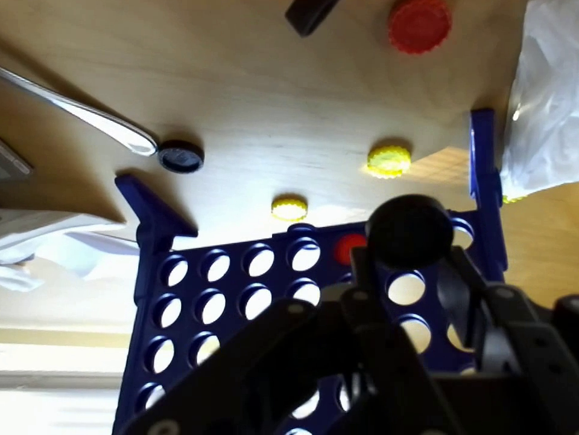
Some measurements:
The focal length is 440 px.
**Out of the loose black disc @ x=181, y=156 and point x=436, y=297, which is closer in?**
point x=436, y=297

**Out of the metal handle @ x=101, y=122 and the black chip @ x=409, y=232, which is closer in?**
the black chip

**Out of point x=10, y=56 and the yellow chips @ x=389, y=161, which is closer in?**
point x=10, y=56

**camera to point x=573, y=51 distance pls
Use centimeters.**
21.8 centimeters

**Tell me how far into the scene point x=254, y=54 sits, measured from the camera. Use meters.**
0.245 meters

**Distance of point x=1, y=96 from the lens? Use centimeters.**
28.6 centimeters

